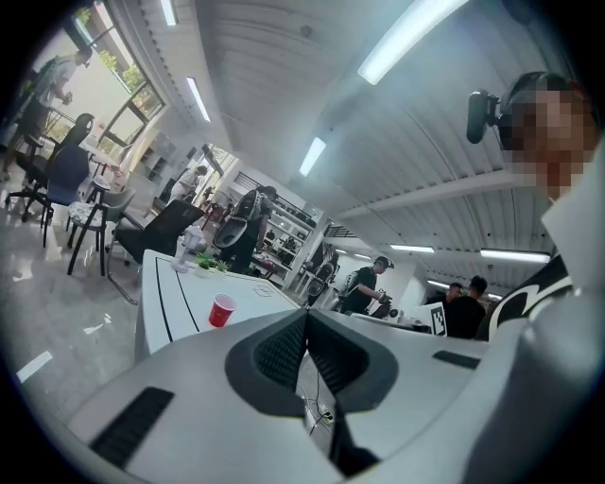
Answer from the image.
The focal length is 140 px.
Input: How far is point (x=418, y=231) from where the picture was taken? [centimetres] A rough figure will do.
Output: Approximately 278 cm
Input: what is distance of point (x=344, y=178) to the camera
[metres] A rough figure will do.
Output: Approximately 2.72 m
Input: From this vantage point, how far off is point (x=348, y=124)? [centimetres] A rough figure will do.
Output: Approximately 159 cm
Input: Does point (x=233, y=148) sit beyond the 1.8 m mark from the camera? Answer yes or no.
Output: Yes
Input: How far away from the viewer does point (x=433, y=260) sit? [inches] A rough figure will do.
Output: Approximately 132 in
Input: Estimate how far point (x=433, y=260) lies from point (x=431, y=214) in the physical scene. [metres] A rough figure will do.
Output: Approximately 2.19 m
